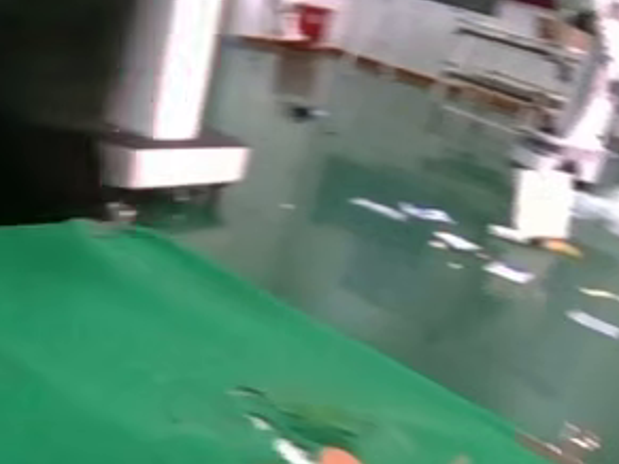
Prompt: Please determine whether the spot at <617, 271> is closer to the camera than the spot at <105, 267>. Reply YES or NO.
Response: NO

Prompt: Could you tell me how far apart the spot at <409, 260> and the spot at <441, 26> really are, in metres? Number only.
Response: 3.04

Prompt: From where this photo was taken, how far away is the spot at <441, 26>, in metres? Number only.
Response: 5.86

Prompt: So how far away from us is the spot at <598, 186> in this picture, in metres? Number only.
Response: 4.81

